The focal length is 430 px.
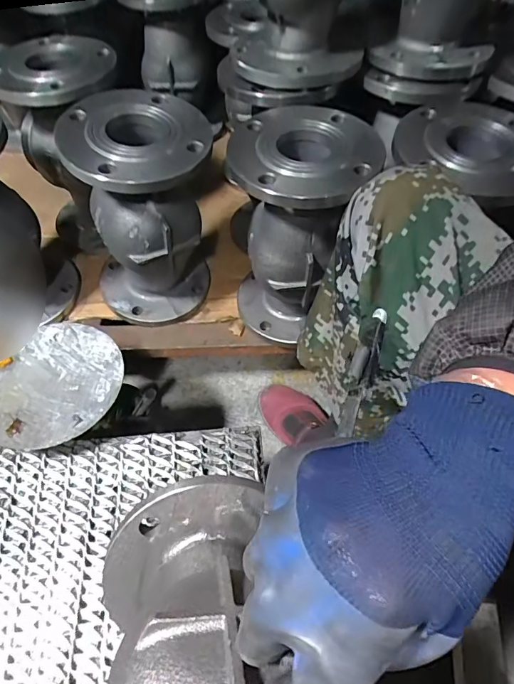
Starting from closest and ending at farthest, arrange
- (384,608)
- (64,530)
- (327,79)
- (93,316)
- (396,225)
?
1. (384,608)
2. (396,225)
3. (64,530)
4. (327,79)
5. (93,316)

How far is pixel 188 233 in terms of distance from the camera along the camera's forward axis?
57.3cm

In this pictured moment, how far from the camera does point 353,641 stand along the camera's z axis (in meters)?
0.150

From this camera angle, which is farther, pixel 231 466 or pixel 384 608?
pixel 231 466

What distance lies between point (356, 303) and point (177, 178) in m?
0.228

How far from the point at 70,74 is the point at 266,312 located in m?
0.429

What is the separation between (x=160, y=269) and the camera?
59.6 cm

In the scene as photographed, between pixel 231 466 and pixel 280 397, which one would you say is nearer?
pixel 231 466

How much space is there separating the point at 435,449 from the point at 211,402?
0.605 metres

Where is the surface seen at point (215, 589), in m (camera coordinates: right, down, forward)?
(-0.025, 0.152, 0.265)

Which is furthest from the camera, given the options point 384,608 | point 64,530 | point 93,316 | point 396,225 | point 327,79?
point 93,316

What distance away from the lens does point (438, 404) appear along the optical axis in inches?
8.06

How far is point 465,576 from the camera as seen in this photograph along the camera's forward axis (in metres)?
0.158

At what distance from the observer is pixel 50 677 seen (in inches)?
15.54

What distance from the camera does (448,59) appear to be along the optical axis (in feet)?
1.730

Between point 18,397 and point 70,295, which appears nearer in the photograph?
point 18,397

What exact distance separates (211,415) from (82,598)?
1.193 ft

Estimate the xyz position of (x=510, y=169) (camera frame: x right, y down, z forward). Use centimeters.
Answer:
(26.9, -18.3, 46.1)

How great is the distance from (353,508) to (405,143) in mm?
456

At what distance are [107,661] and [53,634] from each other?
2.30 inches

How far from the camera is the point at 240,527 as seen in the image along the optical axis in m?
0.361

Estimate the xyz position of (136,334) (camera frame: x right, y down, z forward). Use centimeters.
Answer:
(-18.9, -1.2, 68.0)

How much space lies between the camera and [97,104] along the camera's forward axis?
491mm
